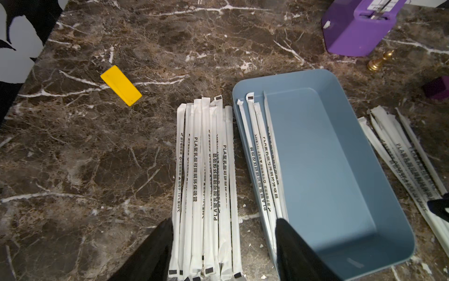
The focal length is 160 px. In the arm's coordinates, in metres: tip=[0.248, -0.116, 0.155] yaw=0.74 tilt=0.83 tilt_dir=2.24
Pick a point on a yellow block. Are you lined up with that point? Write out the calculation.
Yellow block: pixel (114, 77)
Spot straight below the gripper: (213, 210)
Offset right in the image ≈ -0.164 m
Offset up in the image ≈ 0.187 m
Image right, in the arm's axes = (cos(yaw), sin(yaw)) = (cos(0.74), sin(0.74)) = (0.738, 0.674)
Image up, in the arm's axes = (-sin(yaw), cos(yaw)) = (-0.674, 0.738)
Move = offset right × image right + offset up × image up = -0.164 × (0.738, 0.674) + 0.187 × (-0.674, 0.738) = (-0.247, 0.027) m
New position = tip + move = (0.248, -0.116) + (-0.247, 0.027) = (0.001, -0.089) m
Distance to move = √((-0.247)² + 0.027²) = 0.248 m
Lined up (within 0.02 m)? 0.248 ≥ 0.02, so no
